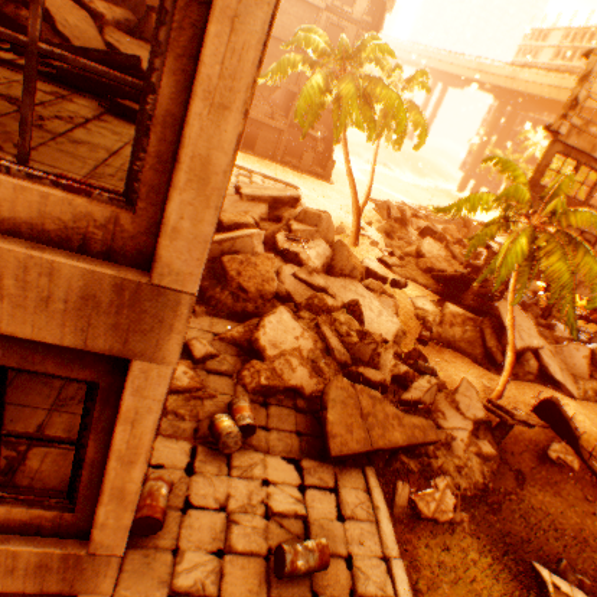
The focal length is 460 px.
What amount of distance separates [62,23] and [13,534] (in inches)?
348

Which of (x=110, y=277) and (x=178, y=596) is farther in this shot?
(x=178, y=596)

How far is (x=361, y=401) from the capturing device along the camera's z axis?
12257mm

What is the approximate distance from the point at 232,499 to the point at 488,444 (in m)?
9.28

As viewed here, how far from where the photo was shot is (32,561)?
4.64 metres

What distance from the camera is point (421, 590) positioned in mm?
8812

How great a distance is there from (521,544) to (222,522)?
8.60m

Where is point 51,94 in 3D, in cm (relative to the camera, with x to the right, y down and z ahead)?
(-334, -281, 689)

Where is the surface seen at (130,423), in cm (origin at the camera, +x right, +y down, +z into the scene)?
(-133, 101, 393)

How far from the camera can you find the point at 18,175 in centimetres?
313

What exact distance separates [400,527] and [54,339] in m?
9.54

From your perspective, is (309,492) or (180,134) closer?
(180,134)

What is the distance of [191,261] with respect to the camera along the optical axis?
3276mm

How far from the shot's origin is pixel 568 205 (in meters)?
19.8

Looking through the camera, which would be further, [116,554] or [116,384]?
[116,554]

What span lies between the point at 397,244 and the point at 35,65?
27.4 meters

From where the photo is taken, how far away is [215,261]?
16.0 metres

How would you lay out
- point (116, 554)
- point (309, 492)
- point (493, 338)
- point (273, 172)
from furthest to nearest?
1. point (273, 172)
2. point (493, 338)
3. point (309, 492)
4. point (116, 554)

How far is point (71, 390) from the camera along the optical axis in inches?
253

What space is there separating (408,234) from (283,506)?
77.2ft

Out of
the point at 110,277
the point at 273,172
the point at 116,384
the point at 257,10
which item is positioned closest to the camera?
the point at 257,10

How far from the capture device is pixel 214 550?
866 centimetres

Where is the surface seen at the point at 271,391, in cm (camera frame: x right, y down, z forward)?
(-66, 256, 1282)
